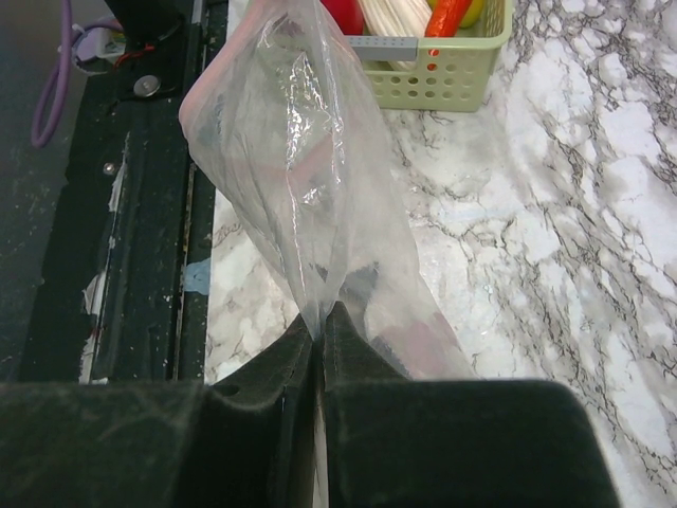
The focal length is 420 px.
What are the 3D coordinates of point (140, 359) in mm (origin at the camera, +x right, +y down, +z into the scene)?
(-156, 80, 320)

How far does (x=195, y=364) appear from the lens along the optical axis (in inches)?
12.39

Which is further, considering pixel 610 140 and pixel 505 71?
pixel 505 71

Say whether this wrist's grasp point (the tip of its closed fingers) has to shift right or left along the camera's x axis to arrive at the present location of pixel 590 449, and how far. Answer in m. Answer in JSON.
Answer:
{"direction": "right", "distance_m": 0.025}

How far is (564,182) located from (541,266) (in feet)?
0.25

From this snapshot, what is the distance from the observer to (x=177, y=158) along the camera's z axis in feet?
1.30

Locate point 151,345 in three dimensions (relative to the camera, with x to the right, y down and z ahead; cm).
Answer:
(-14.9, 7.0, 32.4)

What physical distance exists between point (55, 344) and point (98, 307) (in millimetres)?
43

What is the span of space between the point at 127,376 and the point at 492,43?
0.36 m

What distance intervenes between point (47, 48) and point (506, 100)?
1.703 feet

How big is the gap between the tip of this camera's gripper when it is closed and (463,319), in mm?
178

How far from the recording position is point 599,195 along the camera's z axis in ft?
1.06

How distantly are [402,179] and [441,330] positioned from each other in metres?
0.13

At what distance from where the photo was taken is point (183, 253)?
360 millimetres

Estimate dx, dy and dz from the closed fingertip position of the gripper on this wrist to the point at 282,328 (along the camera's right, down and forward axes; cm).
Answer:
(-3.8, 3.5, 16.4)

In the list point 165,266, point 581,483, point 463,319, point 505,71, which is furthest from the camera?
point 505,71

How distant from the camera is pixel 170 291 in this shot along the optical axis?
1.120 ft

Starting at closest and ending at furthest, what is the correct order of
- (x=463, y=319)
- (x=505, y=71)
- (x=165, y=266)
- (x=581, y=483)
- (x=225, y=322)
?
(x=581, y=483) → (x=463, y=319) → (x=225, y=322) → (x=165, y=266) → (x=505, y=71)

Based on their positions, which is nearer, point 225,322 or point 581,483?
point 581,483

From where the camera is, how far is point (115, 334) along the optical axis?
1.081ft

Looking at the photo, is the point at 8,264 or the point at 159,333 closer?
the point at 159,333

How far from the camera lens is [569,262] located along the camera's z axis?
0.998ft

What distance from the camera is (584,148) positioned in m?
0.34

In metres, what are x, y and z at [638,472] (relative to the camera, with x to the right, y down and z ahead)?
(0.179, 0.130, 0.247)

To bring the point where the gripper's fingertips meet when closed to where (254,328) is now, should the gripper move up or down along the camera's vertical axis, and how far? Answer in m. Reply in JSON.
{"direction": "down", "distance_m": 0.035}

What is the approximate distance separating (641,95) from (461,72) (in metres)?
0.17

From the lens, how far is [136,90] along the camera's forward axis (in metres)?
0.43
